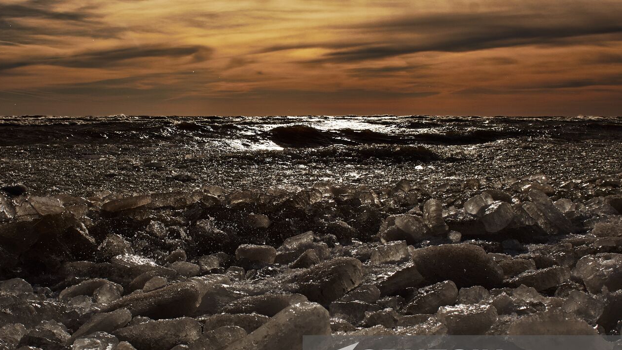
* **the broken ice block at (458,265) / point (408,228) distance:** 68cm
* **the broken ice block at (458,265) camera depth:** 260cm
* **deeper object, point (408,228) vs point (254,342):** point (408,228)
